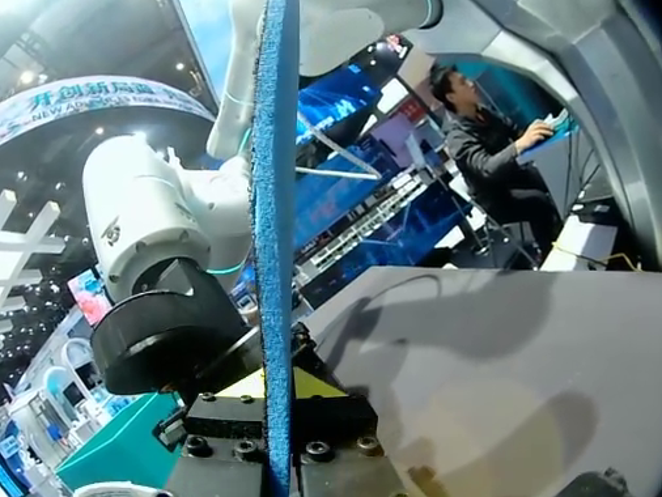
What depth does the camera see the insole at (274, 203) at? I need it in centimeters. Return JSON.
=> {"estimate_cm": 5.8}
How far is point (140, 149) from where the picture was taken? I need it in centimeters. Return JSON.
=> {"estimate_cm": 22.0}
Assess if point (185, 382) is at a larger distance from the camera than point (76, 292). Return JSON.
=> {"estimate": false}
